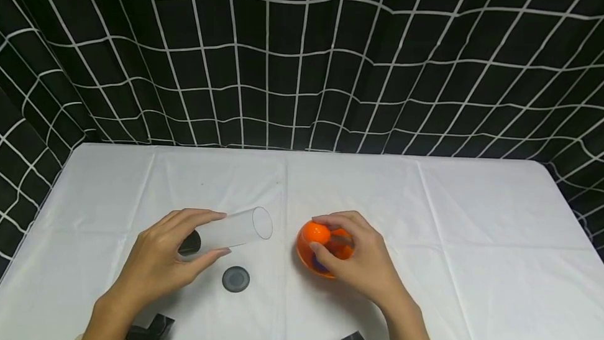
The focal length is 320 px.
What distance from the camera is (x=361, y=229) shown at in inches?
16.98

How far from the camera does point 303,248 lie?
0.488 m

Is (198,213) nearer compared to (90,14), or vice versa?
(198,213)

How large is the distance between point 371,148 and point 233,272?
0.387m

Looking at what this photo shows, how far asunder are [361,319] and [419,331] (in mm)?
128

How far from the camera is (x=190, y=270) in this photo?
38.1cm

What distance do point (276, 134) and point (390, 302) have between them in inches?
15.99

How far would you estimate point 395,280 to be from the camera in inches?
16.52

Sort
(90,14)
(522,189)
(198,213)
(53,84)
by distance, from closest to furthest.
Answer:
(198,213) < (90,14) < (53,84) < (522,189)

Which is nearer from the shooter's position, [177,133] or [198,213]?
[198,213]

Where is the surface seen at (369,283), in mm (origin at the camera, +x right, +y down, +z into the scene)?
(81, 154, 405)

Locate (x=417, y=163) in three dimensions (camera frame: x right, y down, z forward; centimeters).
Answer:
(23.9, -1.5, 70.8)

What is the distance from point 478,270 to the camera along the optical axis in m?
0.578

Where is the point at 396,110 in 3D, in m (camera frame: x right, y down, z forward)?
(0.166, -0.117, 0.600)

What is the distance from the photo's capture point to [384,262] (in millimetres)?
421

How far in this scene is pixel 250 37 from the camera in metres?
0.500

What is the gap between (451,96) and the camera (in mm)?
580

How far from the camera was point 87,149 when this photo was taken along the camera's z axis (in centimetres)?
64.7

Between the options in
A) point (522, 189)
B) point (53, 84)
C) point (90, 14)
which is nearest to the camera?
point (90, 14)

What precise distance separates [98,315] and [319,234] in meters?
0.293

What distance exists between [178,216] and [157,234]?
35mm

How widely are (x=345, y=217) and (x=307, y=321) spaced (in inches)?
7.64
